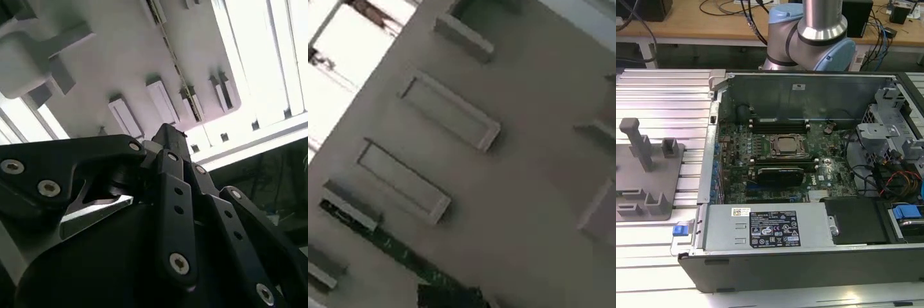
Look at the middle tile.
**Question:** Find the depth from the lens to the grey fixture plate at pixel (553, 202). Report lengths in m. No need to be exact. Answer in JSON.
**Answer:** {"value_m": 0.31}

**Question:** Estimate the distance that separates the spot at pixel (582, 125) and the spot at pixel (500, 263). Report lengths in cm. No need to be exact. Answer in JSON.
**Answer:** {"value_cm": 9}

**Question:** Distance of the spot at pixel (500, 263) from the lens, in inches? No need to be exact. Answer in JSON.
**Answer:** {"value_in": 12}

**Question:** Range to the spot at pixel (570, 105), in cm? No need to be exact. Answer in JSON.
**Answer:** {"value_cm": 31}

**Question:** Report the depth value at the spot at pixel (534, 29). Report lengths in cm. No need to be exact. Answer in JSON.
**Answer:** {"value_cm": 30}

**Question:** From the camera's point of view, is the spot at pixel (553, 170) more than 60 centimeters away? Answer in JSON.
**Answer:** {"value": false}

